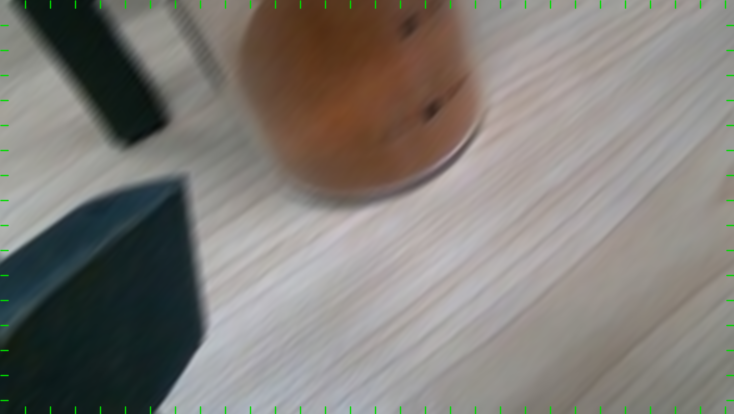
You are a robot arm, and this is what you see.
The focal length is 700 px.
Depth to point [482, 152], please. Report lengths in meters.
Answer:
0.243 m.
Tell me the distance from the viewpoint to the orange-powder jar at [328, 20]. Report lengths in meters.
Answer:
0.189 m.
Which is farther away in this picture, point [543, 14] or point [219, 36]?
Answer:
Point [543, 14].
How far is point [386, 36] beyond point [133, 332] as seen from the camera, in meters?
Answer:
0.114 m.
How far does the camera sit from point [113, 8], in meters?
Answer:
0.359 m.
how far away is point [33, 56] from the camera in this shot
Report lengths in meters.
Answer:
0.343 m.
